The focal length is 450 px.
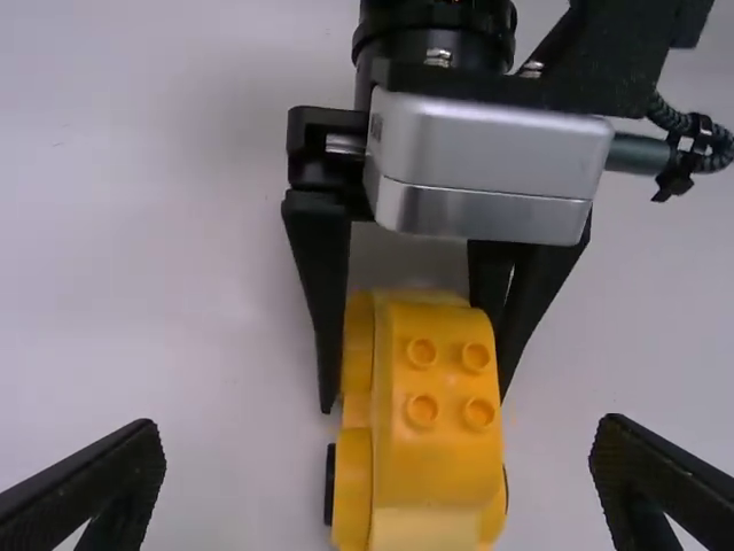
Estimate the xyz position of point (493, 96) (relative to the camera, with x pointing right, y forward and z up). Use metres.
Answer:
(0.023, 0.087, 0.036)

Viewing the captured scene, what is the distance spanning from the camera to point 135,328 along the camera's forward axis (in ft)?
0.620

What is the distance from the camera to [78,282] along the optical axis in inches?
7.72

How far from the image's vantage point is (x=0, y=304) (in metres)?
0.188

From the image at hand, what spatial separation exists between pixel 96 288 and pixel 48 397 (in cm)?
4.8

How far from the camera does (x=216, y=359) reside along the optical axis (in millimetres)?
186

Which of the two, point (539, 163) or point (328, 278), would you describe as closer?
point (539, 163)

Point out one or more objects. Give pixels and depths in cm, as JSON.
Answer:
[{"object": "taxi", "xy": [436, 401], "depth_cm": 12.8}]

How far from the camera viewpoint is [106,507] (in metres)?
0.078

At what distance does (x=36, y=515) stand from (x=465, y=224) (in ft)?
0.291

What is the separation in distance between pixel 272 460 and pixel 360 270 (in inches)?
3.58

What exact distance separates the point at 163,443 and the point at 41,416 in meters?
0.048

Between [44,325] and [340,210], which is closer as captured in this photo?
[340,210]

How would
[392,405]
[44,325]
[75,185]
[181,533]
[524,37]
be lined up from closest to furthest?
1. [392,405]
2. [181,533]
3. [44,325]
4. [75,185]
5. [524,37]

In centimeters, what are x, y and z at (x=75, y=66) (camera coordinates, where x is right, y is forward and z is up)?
(-17.4, 25.6, 12.3)

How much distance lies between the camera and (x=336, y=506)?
13.7 centimetres

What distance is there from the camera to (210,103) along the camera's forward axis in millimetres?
252

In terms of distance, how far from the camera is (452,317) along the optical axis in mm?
147
